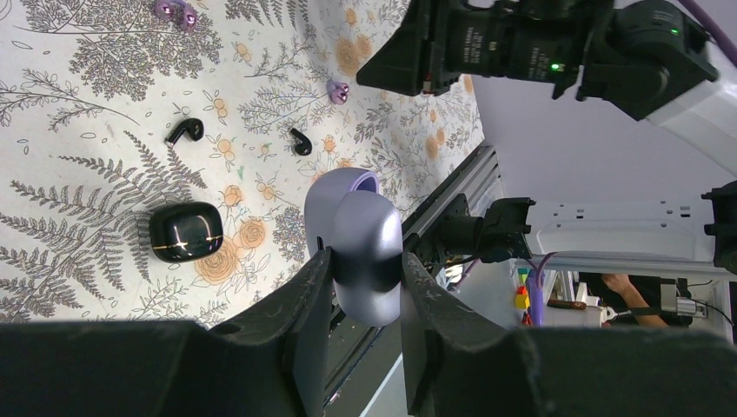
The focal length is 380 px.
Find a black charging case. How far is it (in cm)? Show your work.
Pixel: (185, 225)
Endpoints: (150, 237), (221, 226)
Span in pixels = sqrt((221 - 150)**2 + (237 - 226)**2) = 72 px
Real span ~ 5.1 cm
Depth = focal length * real span / span in pixels = 380 * 5.1 / 72 = 26.9 cm
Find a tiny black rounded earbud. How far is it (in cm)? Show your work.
Pixel: (193, 126)
Endpoints: (170, 134), (203, 127)
Span in pixels = sqrt((203 - 170)**2 + (134 - 127)**2) = 34 px
Real span ~ 2.5 cm
Depth = focal length * real span / span in pixels = 380 * 2.5 / 34 = 27.9 cm
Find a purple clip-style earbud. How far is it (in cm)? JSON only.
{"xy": [339, 89], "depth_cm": 44.1}
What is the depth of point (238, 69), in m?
0.341
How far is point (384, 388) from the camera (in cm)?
49.0
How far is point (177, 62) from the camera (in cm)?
29.8
